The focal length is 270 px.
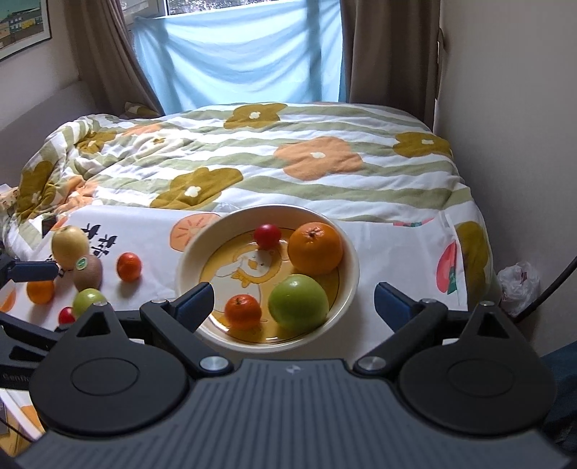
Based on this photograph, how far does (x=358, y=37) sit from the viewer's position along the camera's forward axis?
106.6 centimetres

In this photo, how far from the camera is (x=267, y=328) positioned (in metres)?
0.258

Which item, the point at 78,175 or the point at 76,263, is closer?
the point at 76,263

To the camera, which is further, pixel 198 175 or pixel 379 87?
pixel 379 87

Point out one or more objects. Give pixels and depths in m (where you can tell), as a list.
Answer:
- green apple (298, 302): 0.230 m
- plastic bag (519, 285): 0.521 m
- cream bowl (189, 262): 0.300 m
- small red fruit (67, 314)
- mandarin (242, 311): 0.245 m
- flowered quilt (289, 162): 0.840 m

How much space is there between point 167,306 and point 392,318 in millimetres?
95

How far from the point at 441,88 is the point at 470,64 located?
310 millimetres

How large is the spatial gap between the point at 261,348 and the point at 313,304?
0.060 m

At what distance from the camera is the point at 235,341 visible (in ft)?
0.778

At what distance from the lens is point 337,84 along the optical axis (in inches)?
56.09

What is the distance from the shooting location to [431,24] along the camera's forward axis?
902mm

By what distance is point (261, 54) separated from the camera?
133.3cm

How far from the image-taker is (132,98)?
58.25 inches

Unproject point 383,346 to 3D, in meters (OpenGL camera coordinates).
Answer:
(0.025, -0.034, -0.064)

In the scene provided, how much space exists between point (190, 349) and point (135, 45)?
1.967 metres

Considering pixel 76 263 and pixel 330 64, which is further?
pixel 330 64

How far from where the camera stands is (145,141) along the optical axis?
1.059m

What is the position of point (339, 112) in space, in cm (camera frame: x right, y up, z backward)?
(20.5, 48.3, -109.6)
